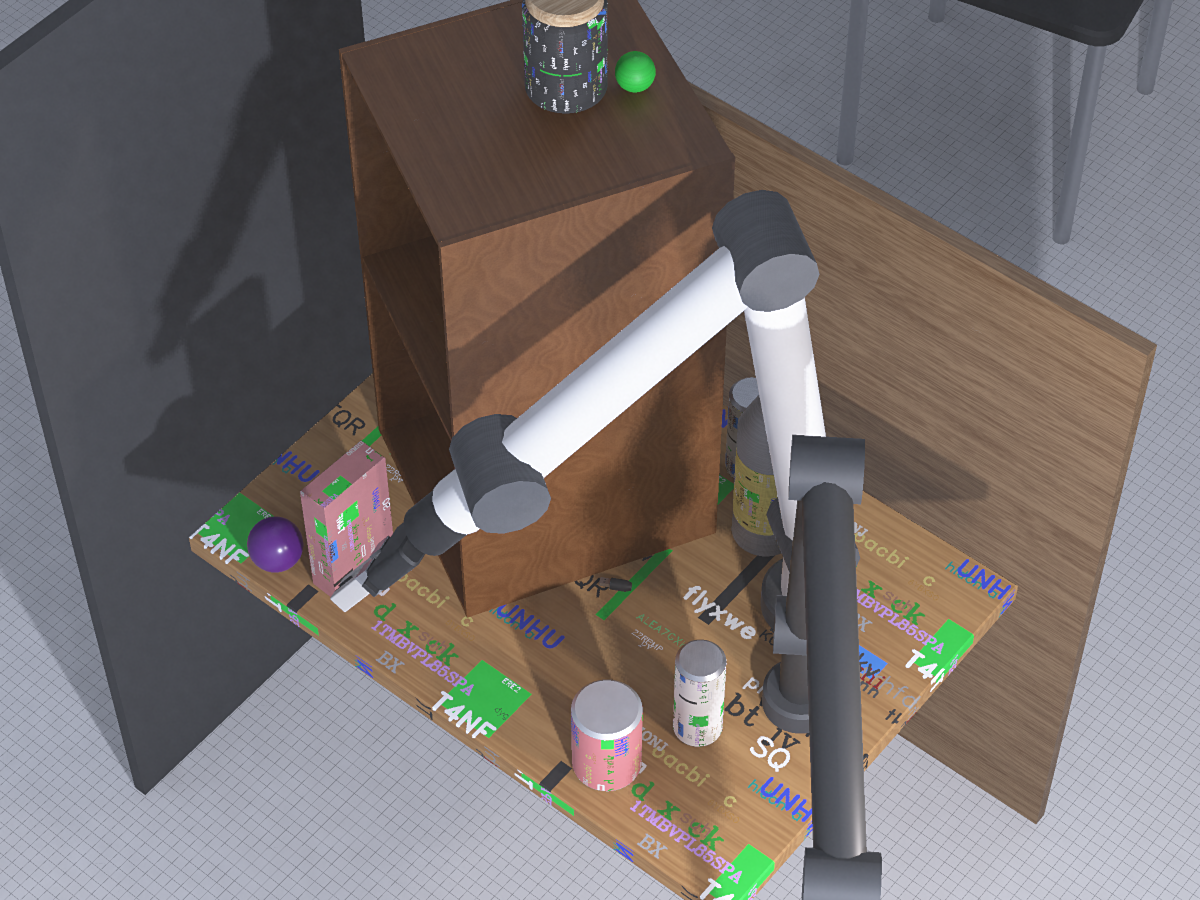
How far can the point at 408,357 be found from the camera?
3.150 m

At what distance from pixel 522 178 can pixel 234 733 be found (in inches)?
57.45

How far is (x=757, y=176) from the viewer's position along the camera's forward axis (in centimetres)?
325.9

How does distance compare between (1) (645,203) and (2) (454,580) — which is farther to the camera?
(2) (454,580)

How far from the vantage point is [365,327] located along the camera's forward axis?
364.3 centimetres

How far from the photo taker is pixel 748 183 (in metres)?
3.280

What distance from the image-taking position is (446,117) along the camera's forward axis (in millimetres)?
2701

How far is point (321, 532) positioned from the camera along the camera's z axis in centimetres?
299.6

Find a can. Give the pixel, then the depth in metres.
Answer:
(606, 735), 2.851 metres

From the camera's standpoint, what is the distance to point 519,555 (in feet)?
9.922

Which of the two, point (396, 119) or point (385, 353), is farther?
point (385, 353)

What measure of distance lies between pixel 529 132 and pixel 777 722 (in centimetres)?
71.3

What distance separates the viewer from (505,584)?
3.055 m

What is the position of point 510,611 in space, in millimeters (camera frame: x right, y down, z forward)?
(-99, 179, 3080)

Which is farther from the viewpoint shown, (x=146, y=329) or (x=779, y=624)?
(x=146, y=329)

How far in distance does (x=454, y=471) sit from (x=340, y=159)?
835 millimetres

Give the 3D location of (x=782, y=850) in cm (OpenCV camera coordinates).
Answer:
(19.0, 41.7, 289.2)

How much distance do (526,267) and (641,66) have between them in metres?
0.227
